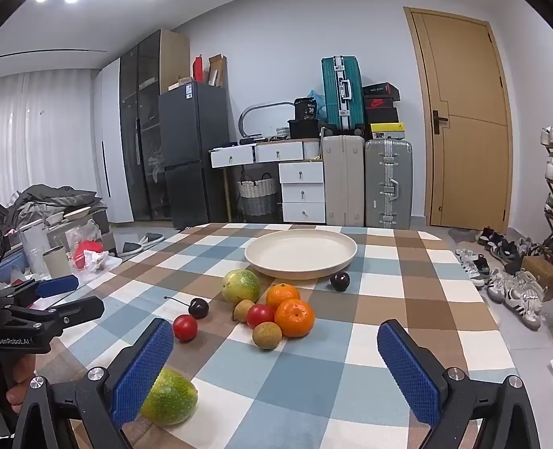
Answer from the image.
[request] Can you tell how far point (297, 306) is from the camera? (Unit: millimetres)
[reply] 244 millimetres.
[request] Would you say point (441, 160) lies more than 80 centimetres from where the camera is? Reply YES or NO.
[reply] YES.
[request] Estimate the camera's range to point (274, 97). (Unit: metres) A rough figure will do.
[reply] 2.27 metres.
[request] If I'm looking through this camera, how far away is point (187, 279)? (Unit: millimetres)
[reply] 399 millimetres.
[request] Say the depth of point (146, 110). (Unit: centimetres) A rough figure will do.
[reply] 235 centimetres.
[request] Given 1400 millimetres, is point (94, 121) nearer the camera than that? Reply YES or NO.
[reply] NO.
